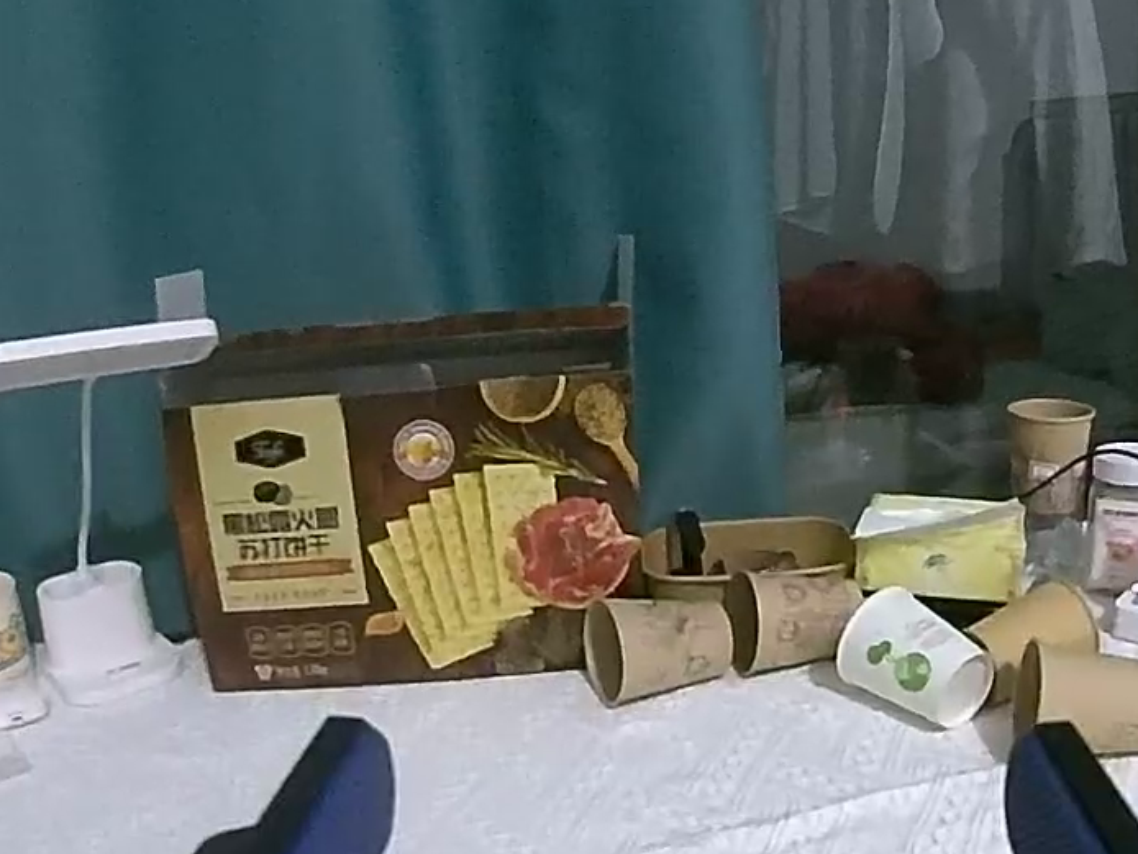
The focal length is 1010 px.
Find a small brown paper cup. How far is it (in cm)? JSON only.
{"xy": [673, 645], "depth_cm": 65.2}
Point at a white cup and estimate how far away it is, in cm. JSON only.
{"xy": [901, 651], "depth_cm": 60.8}
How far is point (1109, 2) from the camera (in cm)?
115.0
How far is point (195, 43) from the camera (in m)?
0.638
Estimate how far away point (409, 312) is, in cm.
75.2
